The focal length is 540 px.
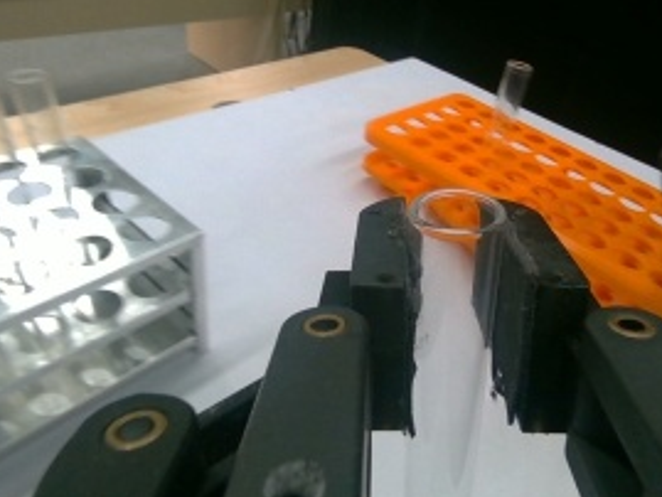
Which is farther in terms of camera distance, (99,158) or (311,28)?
(311,28)

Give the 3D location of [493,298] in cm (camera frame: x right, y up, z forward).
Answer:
(2.7, -0.8, 8.7)

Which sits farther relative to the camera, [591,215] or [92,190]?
[591,215]

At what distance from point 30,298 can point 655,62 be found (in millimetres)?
1068

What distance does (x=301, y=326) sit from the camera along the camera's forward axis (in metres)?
0.075

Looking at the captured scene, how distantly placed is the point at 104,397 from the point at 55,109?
0.130 m

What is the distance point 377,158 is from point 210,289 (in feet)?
0.539

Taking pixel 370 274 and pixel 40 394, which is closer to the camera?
pixel 370 274

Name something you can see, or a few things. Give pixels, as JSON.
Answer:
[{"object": "clear test tube", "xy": [449, 348]}]

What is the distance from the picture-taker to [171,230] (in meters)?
0.231

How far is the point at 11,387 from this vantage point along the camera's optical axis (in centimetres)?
20.4

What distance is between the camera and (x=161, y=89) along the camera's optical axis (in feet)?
1.787

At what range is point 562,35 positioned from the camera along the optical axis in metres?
1.050

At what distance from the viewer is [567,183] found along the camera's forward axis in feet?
1.148

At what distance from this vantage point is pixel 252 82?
22.89 inches

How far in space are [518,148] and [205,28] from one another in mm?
2007

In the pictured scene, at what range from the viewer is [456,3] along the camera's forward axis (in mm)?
1241

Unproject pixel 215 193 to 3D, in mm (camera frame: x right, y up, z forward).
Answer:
(-79, 39, 382)
